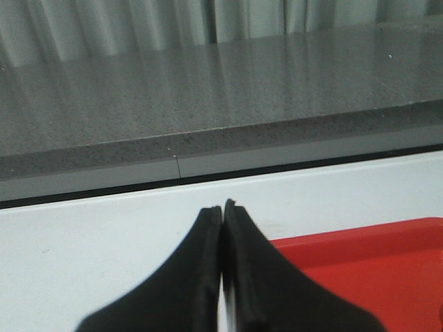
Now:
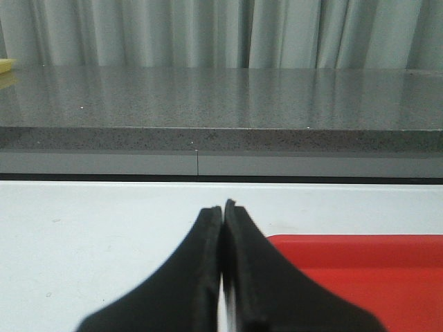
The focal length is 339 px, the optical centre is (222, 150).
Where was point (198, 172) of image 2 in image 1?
[180, 175]
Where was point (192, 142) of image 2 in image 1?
[168, 149]
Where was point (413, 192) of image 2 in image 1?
[390, 166]
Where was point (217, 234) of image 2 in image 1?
on the gripper
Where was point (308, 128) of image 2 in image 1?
[281, 119]
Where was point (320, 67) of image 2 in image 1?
[289, 32]
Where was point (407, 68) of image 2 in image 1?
[377, 21]
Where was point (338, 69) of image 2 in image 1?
[308, 33]
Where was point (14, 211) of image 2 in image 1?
[2, 247]
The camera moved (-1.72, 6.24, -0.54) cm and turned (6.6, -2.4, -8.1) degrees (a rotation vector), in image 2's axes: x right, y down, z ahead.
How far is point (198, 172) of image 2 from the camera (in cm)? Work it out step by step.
In image 1: (180, 175)
Lens distortion: small
Without the rotation = (180, 175) rotated by (-6.6, 2.4, 8.1) degrees = (188, 209)
Parallax in y = 209 − 172 = 37 px
Pixels from centre = 209 − 150 = 59 px
Depth = (focal length × move down − pixels from centre × move ahead) / parallax = (339 × 6.24 − 59 × (-0.54)) / 37 = (2115.36 − (-31.86)) / 37 = 2147.22 / 37 = 58.0 cm
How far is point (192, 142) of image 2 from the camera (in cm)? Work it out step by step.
In image 1: (168, 149)
Lens distortion: small
Without the rotation = (168, 149) rotated by (-6.6, 2.4, 8.1) degrees = (180, 181)
Parallax in y = 181 − 142 = 39 px
Pixels from centre = 181 − 150 = 31 px
Depth = (focal length × move down − pixels from centre × move ahead) / parallax = (339 × 6.24 − 31 × (-0.54)) / 39 = (2115.36 − (-16.74)) / 39 = 2132.1 / 39 = 54.7 cm
